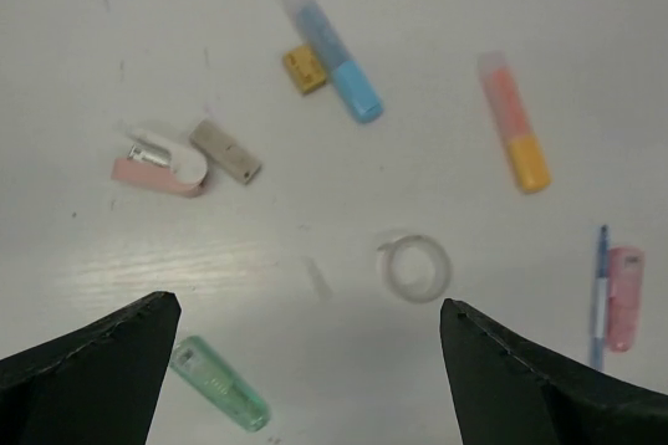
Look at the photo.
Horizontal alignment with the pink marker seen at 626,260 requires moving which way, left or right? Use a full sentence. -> To center on the pink marker seen at 626,260, the arm must translate right.
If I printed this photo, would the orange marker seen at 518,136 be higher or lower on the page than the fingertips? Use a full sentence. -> In the photo, the orange marker seen at 518,136 appears higher than the fingertips.
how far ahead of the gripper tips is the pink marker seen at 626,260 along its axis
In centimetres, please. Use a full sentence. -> Looking down the gripper's axis, the fingertips are behind the pink marker seen at 626,260 by 16.4 cm.
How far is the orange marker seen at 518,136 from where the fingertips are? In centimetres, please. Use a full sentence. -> The orange marker seen at 518,136 is located 30.6 cm from the end effector's fingertips.
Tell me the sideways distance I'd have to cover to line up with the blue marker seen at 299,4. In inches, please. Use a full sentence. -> Taken left-right from the claw, the blue marker seen at 299,4 is located 0.7 in left.
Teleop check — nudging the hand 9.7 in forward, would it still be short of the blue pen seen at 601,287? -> no
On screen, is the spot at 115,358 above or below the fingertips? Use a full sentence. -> The spot at 115,358 appears below the fingertips in the picture.
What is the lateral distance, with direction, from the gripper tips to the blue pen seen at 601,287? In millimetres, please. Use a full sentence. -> The lateral offset of the blue pen seen at 601,287 from the gripper fingertips is 230 mm right.
